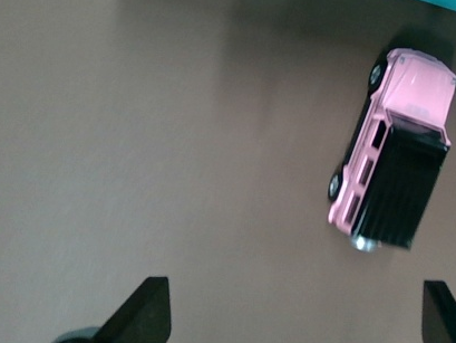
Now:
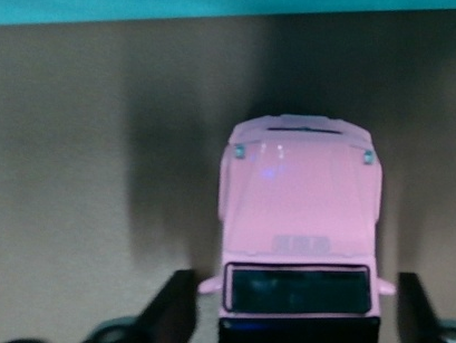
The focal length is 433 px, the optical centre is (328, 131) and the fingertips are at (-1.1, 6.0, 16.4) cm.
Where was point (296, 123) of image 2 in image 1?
[425, 56]
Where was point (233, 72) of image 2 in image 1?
[394, 21]
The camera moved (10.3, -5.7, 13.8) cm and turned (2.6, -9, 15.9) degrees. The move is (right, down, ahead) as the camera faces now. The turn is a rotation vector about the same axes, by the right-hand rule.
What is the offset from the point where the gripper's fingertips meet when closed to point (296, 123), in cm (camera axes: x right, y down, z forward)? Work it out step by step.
In image 1: (425, 56)
Lens distortion: small
Without the rotation = (425, 56) rotated by (-2.6, 9, -15.9) degrees = (475, 39)
Shift in x = 475 - 296 = 179 px
Pixels from centre = 475 - 328 = 147 px
Depth = (focal length * move right - pixels from centre * move ahead) / shift = (433 * 10.3 - 147 * 13.8) / 179 = (4459.9 - 2028.6) / 179 = 2431.3 / 179 = 13.6 cm
Right of the camera = (x - centre x) * depth / focal length = (296 - 328) * 13.6 / 433 = -1.0 cm
Down from the camera = (y - centre y) * depth / focal length = (123 - 131) * 13.6 / 433 = -0.3 cm
From the fingertips = (right, down, depth) - fingertips = (-1.0, -0.3, 13.6) - (-1.1, 6.0, 16.4) = (0.1, -6.3, -2.8) cm
Is that point where the fingertips would close? no
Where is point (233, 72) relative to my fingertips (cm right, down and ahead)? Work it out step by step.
In image 1: (394, 21)
Lens distortion: small
Without the rotation = (394, 21) rotated by (-2.6, 9, -15.9) degrees = (433, 15)
Shift in x = 433 - 233 = 200 px
Pixels from centre = 433 - 328 = 105 px
Depth = (focal length * move right - pixels from centre * move ahead) / shift = (433 * 10.3 - 105 * 13.8) / 200 = (4459.9 - 1449) / 200 = 3010.9 / 200 = 15.1 cm
Right of the camera = (x - centre x) * depth / focal length = (233 - 328) * 15.1 / 433 = -3.3 cm
Down from the camera = (y - centre y) * depth / focal length = (72 - 131) * 15.1 / 433 = -2.1 cm
From the fingertips = (right, down, depth) - fingertips = (-3.3, -2.1, 15.1) - (-1.1, 6.0, 16.4) = (-2.2, -8.1, -1.3) cm
Is that point where the fingertips would close? no
